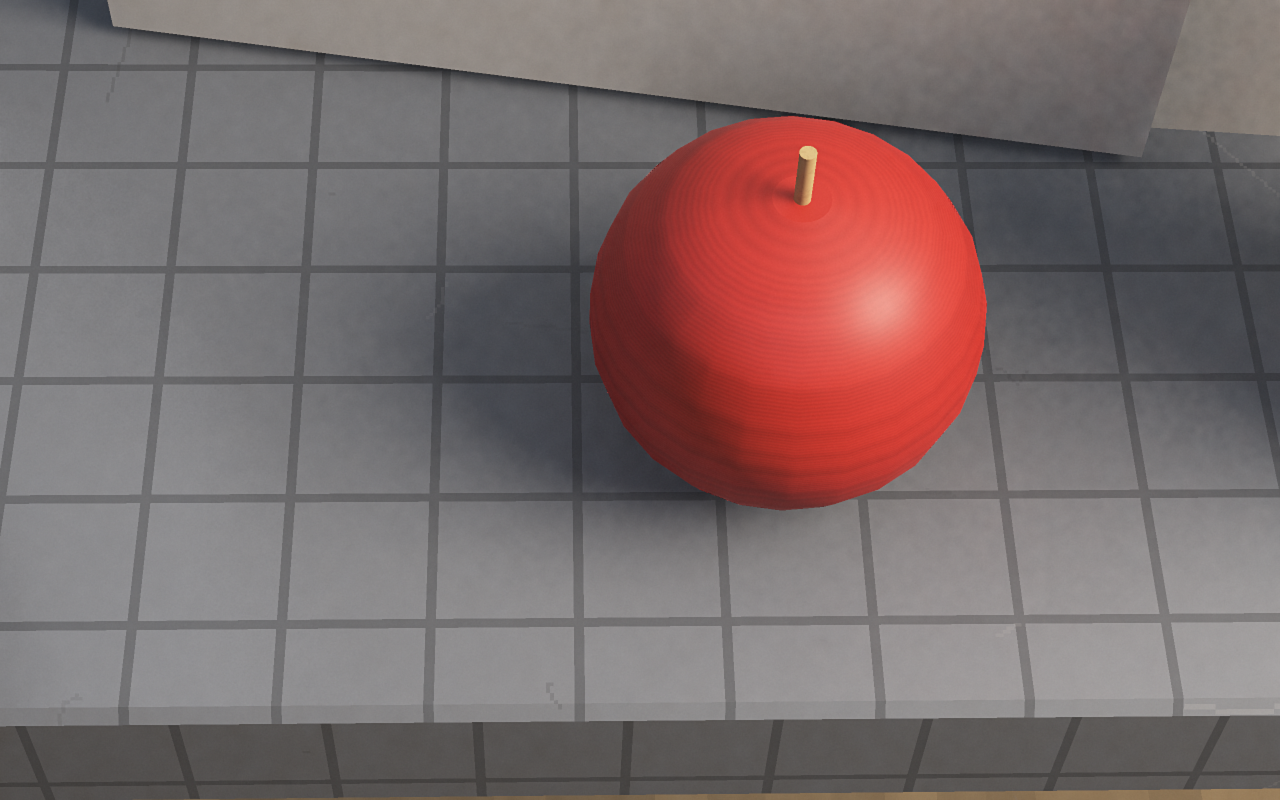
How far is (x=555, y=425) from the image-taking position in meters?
0.385

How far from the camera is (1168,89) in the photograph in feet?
1.365

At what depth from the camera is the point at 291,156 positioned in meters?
0.415

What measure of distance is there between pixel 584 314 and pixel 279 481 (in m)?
0.058

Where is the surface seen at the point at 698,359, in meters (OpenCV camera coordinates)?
(0.008, -0.006, 0.340)

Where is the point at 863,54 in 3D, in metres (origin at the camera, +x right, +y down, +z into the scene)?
(0.038, -0.058, 0.405)

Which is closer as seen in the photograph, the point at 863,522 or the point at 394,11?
the point at 863,522

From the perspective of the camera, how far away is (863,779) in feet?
1.237

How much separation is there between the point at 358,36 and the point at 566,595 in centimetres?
11.4

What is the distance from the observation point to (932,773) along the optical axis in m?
0.376

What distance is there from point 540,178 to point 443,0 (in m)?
0.034

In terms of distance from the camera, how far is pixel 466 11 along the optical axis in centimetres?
41.1

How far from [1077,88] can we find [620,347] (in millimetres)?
105

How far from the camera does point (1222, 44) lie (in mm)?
406

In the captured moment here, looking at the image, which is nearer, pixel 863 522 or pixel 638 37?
pixel 863 522

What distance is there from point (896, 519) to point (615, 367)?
5.6cm

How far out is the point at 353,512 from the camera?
14.76 inches

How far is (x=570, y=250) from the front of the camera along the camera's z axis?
0.405 m

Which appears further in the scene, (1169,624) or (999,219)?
(999,219)

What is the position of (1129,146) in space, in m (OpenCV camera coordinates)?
(0.085, -0.044, 0.415)

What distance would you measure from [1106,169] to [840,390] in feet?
0.342
